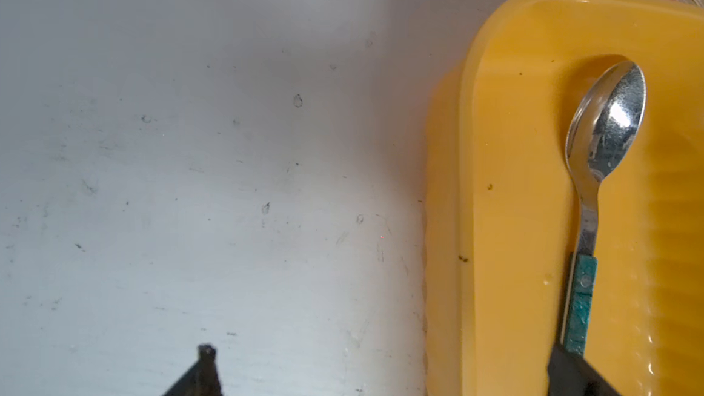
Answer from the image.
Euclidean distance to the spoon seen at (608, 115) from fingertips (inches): 7.0
